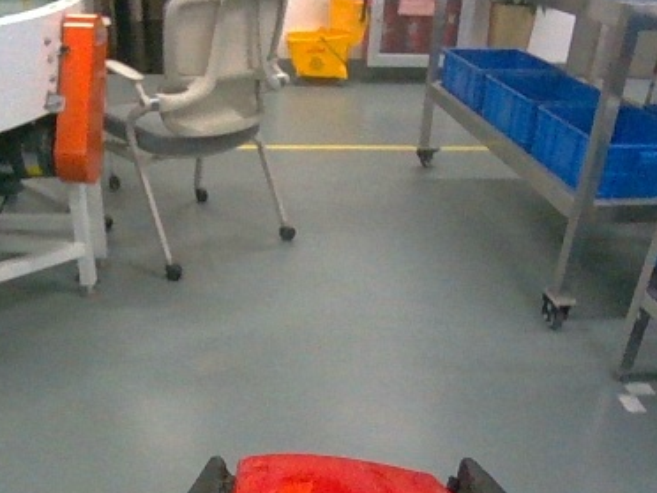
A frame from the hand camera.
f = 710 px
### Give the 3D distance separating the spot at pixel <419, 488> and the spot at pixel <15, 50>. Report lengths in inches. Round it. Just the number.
72

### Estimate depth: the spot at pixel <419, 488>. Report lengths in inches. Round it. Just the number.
4

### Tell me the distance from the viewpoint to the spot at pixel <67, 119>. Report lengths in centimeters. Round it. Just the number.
185

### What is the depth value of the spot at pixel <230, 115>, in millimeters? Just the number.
2322

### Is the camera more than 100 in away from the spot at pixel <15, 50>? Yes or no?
no

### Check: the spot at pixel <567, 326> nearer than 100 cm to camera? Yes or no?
no

